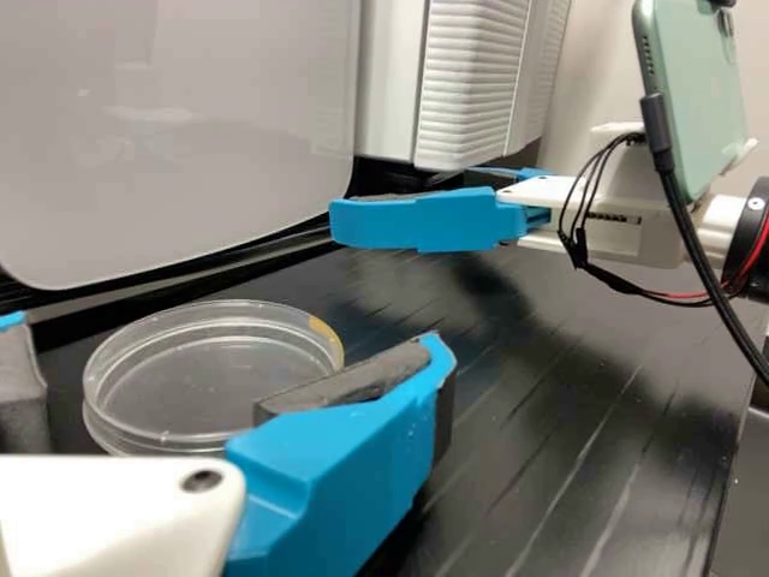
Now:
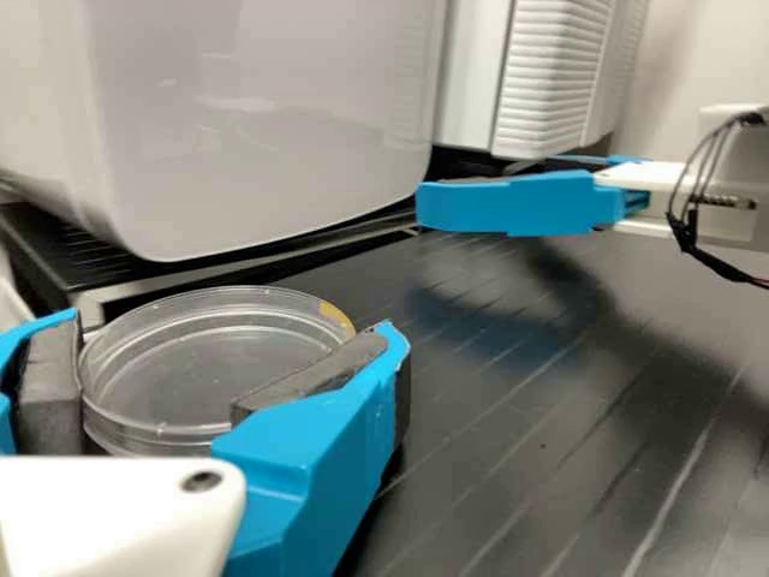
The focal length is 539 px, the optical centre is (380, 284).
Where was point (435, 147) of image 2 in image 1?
[358, 158]
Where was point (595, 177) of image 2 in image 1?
[498, 194]
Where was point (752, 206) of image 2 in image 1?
[639, 221]
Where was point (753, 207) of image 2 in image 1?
[640, 223]
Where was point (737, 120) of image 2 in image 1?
[622, 140]
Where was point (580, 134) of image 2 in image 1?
[503, 143]
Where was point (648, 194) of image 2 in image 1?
[548, 209]
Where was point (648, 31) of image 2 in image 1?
[570, 41]
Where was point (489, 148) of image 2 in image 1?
[411, 159]
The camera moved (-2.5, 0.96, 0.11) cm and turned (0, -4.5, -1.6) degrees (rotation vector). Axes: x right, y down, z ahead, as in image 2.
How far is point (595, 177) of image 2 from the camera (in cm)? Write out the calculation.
Same point in image 1: (498, 194)
Lens distortion: small
Corrected for the turn = (498, 194) rotated by (0, 4.5, 1.6) degrees = (546, 196)
Parallax in x = 546 - 595 = -49 px
Pixels from centre = 546 - 380 = 166 px
Depth = (focal length * move right - pixels from centre * move ahead) / parallax = (539 * (-2.5) - 166 * 0.11) / (-49) = (-1347.5 - 18.26) / (-49) = -1365.76 / (-49) = 27.9 cm
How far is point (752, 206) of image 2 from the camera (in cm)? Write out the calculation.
Same point in image 1: (639, 221)
Lens distortion: small
Corrected for the turn = (639, 221) rotated by (0, 4.5, 1.6) degrees = (695, 226)
Parallax in x = 695 - 752 = -57 px
Pixels from centre = 695 - 380 = 315 px
Depth = (focal length * move right - pixels from centre * move ahead) / parallax = (539 * (-2.5) - 315 * 0.11) / (-57) = (-1347.5 - 34.65) / (-57) = -1382.15 / (-57) = 24.2 cm
